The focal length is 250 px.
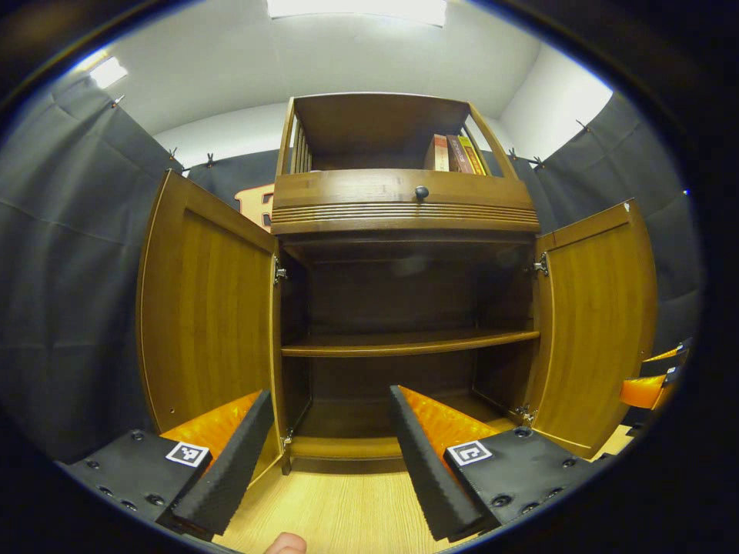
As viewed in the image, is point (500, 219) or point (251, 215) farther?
point (251, 215)

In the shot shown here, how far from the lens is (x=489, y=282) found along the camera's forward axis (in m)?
0.69

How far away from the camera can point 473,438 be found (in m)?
0.08

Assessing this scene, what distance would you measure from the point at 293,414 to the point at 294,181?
60.6cm

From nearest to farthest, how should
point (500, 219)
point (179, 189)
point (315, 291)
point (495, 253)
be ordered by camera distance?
point (179, 189)
point (500, 219)
point (495, 253)
point (315, 291)

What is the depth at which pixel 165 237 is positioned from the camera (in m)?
0.16

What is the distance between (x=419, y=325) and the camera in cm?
75.9

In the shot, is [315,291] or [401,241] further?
[315,291]

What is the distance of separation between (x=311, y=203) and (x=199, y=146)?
2.53 m

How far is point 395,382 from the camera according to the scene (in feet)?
2.46

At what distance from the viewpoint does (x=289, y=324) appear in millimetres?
492

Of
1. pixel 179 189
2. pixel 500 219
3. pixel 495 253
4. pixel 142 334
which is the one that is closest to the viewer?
pixel 142 334

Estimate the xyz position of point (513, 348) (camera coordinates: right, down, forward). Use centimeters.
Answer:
(39.4, 20.8, 55.6)

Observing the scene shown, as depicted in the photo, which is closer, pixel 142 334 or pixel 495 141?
pixel 142 334

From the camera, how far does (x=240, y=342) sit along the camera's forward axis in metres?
0.28

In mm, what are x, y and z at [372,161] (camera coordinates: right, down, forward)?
(29, -532, 901)

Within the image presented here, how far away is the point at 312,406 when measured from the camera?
0.68 m

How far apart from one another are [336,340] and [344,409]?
333 millimetres

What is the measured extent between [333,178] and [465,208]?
0.27 m

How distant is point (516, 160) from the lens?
1.14m

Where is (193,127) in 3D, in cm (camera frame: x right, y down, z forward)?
(-191.2, -203.3, 178.6)

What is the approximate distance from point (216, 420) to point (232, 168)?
4.522 ft

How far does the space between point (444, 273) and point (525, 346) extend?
37.7 cm
